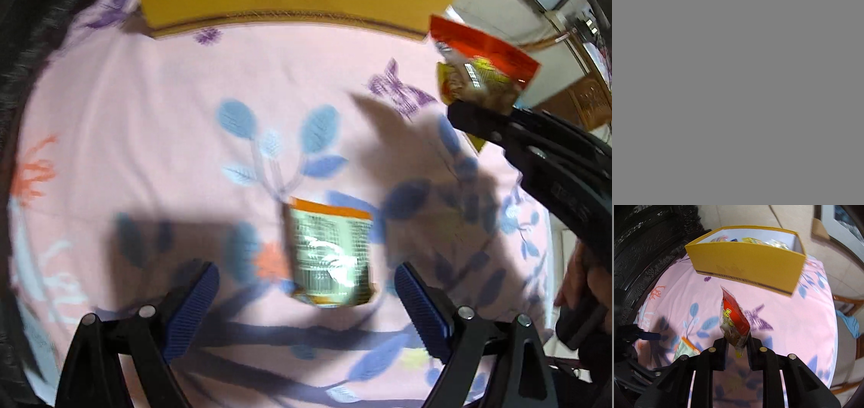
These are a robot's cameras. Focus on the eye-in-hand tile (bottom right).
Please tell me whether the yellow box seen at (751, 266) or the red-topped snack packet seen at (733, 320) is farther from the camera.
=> The yellow box
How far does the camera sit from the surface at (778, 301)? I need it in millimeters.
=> About 214 millimeters
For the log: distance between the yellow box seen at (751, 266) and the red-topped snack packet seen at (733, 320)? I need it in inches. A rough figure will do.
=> About 6 inches
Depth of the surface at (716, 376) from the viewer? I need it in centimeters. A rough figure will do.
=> About 14 centimeters
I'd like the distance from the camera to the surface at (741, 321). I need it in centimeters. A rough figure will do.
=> About 8 centimeters
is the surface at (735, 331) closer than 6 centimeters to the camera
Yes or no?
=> No
